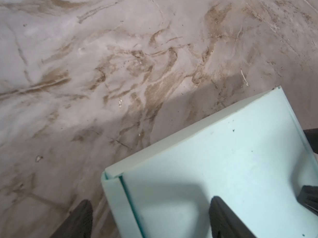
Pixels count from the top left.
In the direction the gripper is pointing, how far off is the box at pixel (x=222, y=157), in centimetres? About 2.2 centimetres
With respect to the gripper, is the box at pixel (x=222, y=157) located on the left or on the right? Right
